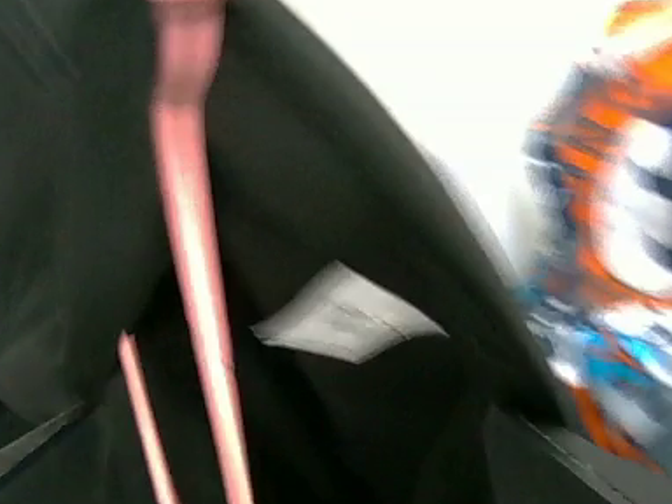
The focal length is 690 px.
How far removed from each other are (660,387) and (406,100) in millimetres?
289

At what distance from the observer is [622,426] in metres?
0.269

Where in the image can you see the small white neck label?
[350,310]

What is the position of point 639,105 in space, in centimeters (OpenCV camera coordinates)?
(14.3, -6.8, 33.6)

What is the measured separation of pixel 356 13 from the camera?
50.5cm

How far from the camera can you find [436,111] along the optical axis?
0.496 meters

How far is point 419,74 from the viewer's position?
50.4cm

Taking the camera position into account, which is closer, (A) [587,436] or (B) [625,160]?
(A) [587,436]

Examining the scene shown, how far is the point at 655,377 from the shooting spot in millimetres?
256

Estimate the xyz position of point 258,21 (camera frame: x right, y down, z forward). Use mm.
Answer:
(-12, -35, 107)

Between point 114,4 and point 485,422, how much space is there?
0.361ft

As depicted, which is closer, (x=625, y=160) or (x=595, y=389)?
(x=595, y=389)

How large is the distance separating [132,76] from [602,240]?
281 millimetres

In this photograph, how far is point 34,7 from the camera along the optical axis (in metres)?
0.099

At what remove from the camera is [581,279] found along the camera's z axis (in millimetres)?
336

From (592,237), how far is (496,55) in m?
0.240

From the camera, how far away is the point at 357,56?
0.490 m
